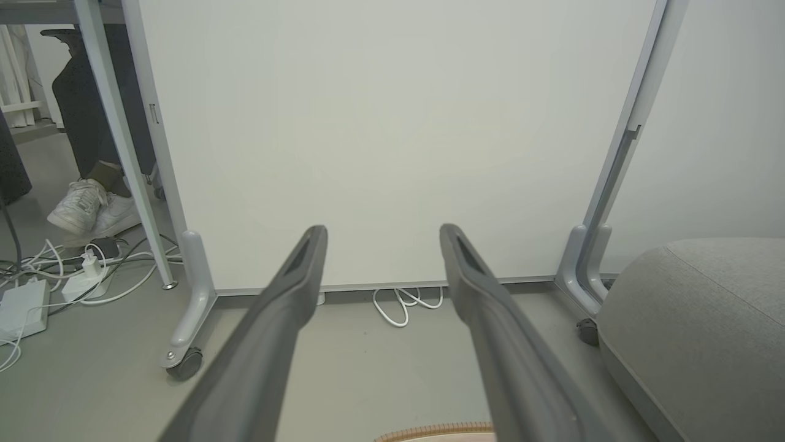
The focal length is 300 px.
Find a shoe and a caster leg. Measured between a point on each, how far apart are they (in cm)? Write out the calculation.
Shoe: at (75, 213), depth ≈ 88.4 cm
Caster leg: at (184, 370), depth ≈ 58.9 cm
Gap in the image plane ≈ 64.5 cm
Depth gap = 88.4 - 58.9 = 29.5 cm
Straight-line distance = sqrt(gap in the image plane^2 + depth gap^2) = sqrt(64.5^2 + 29.5^2) = 70.9 cm
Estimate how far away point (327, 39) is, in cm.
53.7
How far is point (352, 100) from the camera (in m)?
0.587
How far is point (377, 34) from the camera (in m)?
0.543
